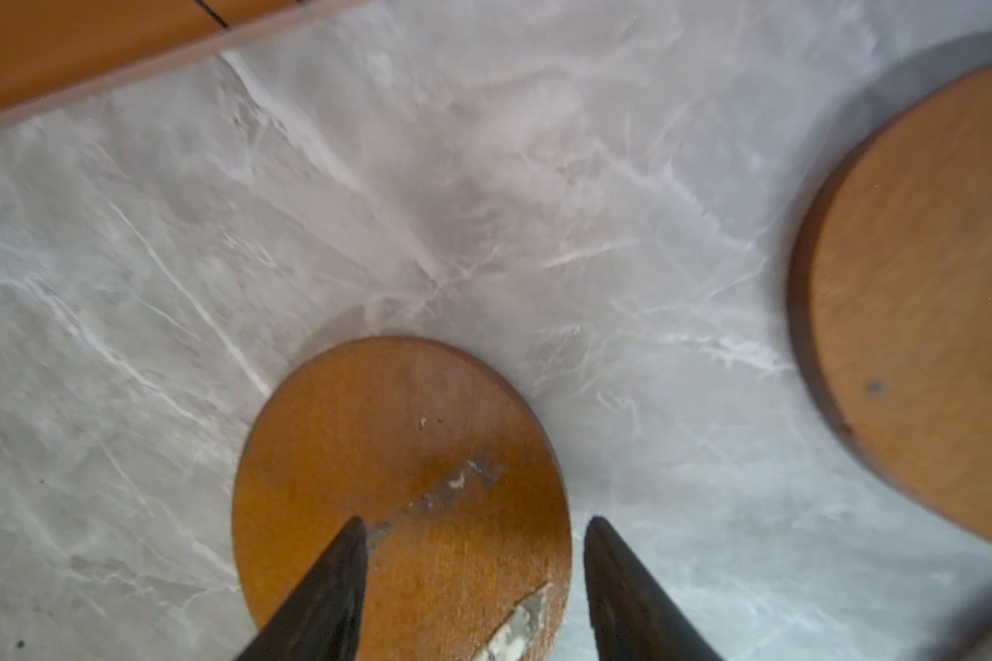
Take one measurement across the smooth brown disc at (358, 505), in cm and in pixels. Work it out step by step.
Physical span ~ 10.5 cm
Edge pixels: (233, 505), (566, 505)
Span in the image = 566 - 233 = 333 px
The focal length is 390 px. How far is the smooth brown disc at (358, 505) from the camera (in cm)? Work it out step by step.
Distance from the camera = focal length * physical span / span in the image = 390 * 10.5 / 333 = 12.3 cm
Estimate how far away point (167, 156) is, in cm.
15.5
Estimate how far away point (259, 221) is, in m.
0.144
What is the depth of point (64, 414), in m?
0.160
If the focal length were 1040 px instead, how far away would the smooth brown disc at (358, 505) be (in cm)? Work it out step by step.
Distance from the camera = focal length * physical span / span in the image = 1040 * 10.5 / 333 = 32.8 cm
